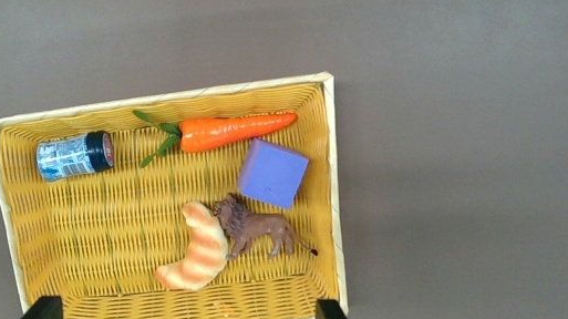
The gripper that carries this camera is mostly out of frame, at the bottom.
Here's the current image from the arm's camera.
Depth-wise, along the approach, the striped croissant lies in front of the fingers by 13.7 inches.
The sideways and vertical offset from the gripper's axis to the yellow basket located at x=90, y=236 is 6.2 inches to the left and 3.7 inches down.
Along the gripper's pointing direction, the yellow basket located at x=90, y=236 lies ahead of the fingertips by 15.2 inches.
